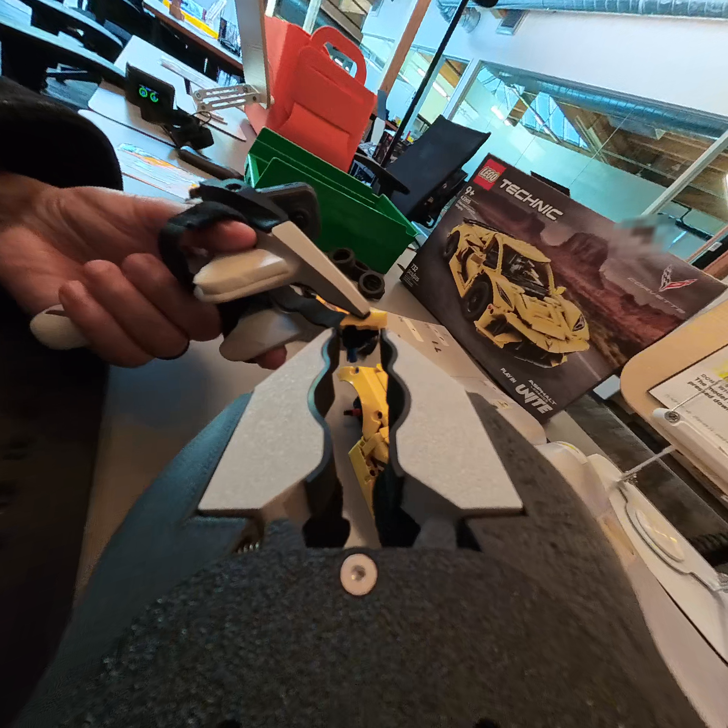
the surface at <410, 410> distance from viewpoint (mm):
88
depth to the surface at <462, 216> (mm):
549
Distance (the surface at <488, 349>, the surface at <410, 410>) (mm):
477
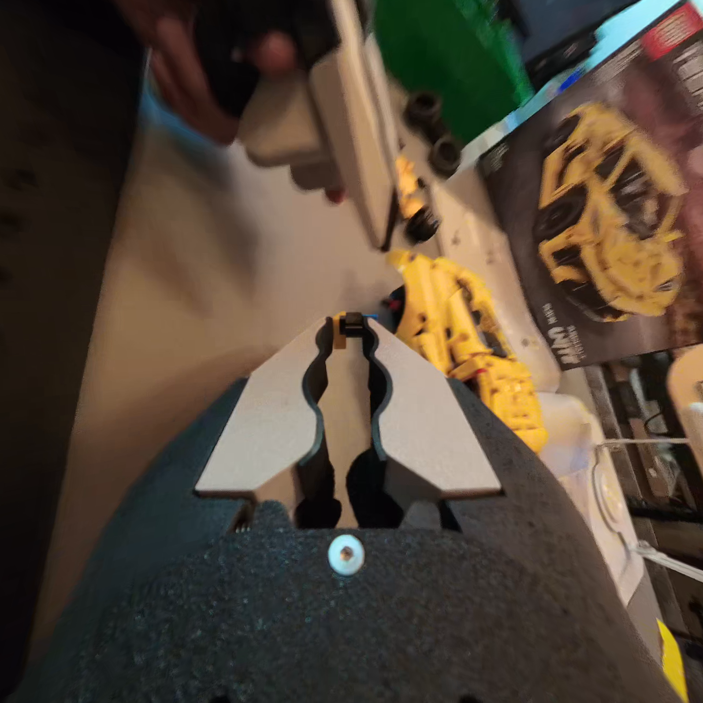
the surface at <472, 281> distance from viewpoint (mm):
247
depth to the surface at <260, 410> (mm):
83
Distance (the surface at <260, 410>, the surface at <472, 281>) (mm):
221
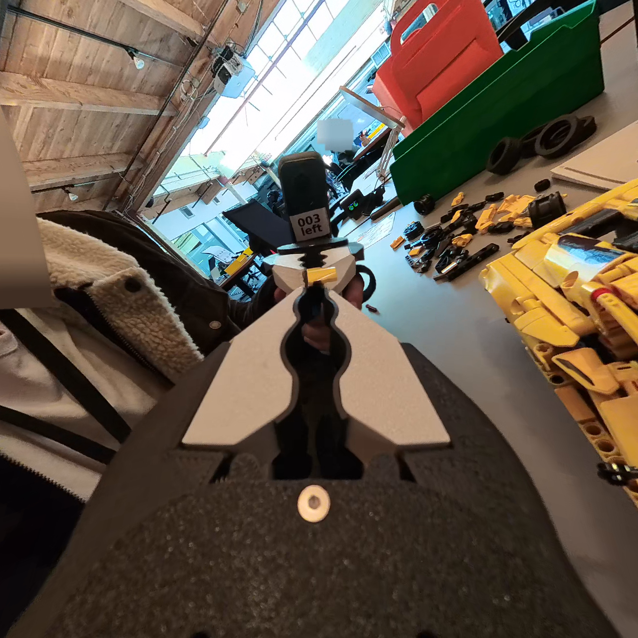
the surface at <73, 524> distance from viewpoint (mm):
184
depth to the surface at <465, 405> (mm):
72
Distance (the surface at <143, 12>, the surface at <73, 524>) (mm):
4615
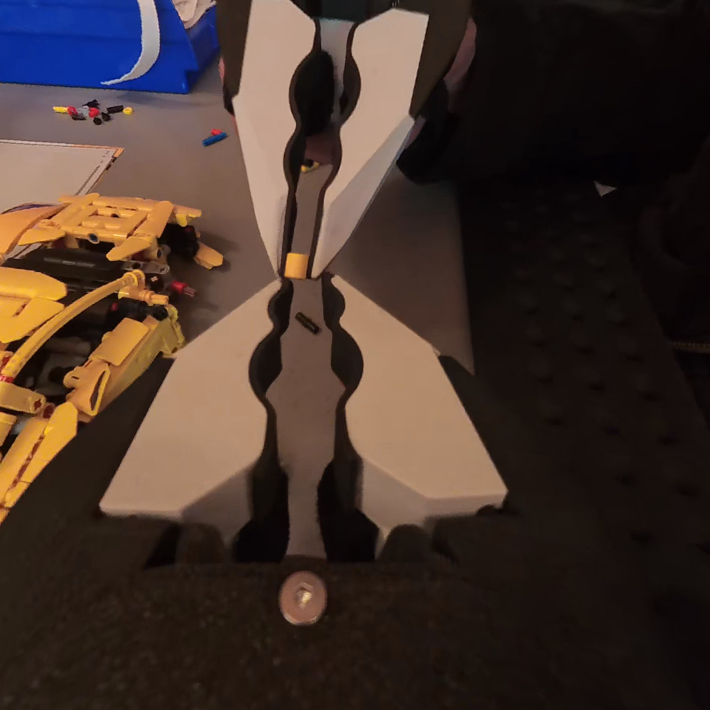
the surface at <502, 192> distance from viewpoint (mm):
291
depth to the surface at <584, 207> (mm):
286
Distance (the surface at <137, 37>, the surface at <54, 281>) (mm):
342
